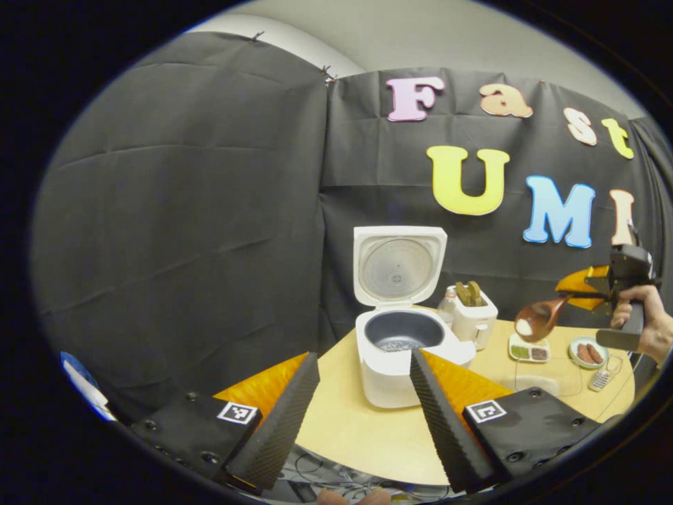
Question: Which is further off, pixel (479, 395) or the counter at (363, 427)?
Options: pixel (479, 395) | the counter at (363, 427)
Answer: the counter at (363, 427)

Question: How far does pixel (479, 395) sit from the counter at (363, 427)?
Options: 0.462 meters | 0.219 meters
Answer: 0.462 meters

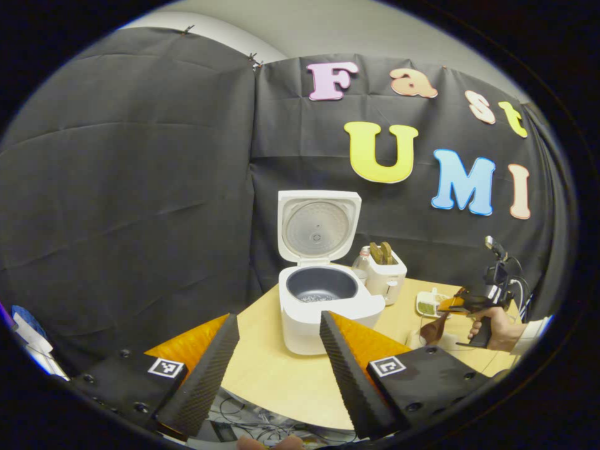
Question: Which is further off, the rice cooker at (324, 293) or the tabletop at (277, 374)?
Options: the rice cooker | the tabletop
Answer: the rice cooker

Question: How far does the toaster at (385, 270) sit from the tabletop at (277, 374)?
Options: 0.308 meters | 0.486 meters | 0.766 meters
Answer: 0.486 meters

